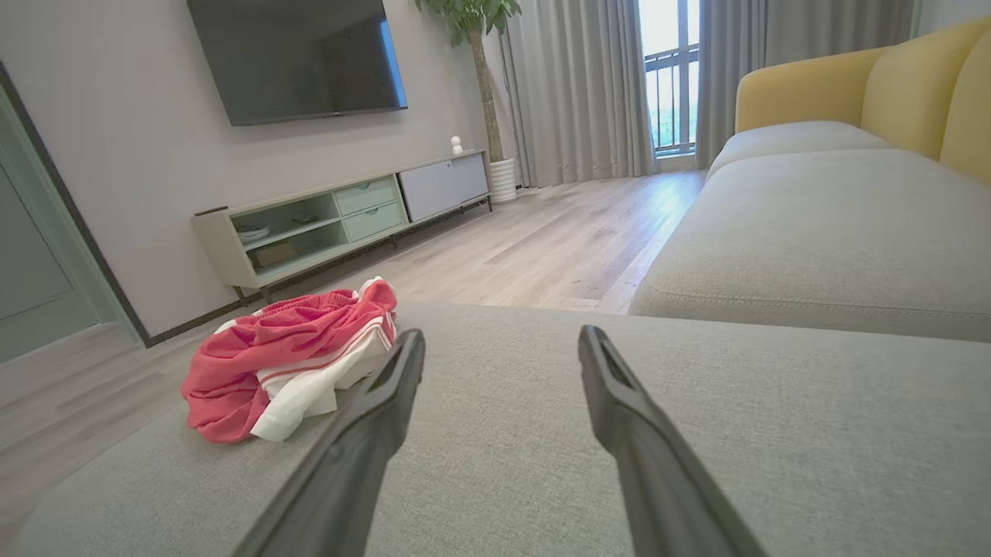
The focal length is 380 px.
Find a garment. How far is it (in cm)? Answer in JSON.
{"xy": [294, 350], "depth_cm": 35.2}
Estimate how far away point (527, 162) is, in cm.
401.3
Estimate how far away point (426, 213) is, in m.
2.593
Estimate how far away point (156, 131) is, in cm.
168.4
